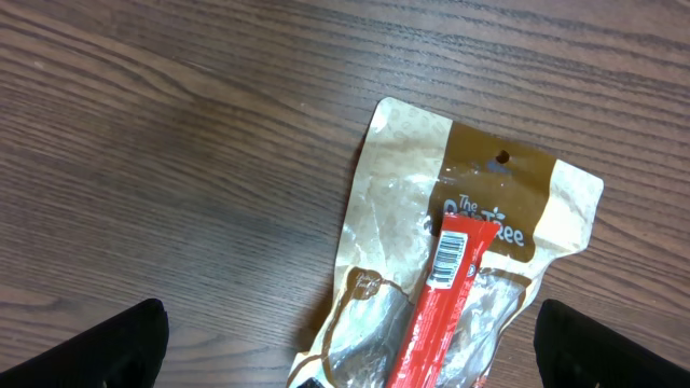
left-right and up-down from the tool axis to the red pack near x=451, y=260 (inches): right: 2.2; down: 1.7
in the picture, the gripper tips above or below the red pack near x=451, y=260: below
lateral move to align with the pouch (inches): right: 1.2
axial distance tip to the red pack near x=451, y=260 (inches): 3.3
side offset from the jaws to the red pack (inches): right: 2.2
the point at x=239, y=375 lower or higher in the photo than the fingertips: lower
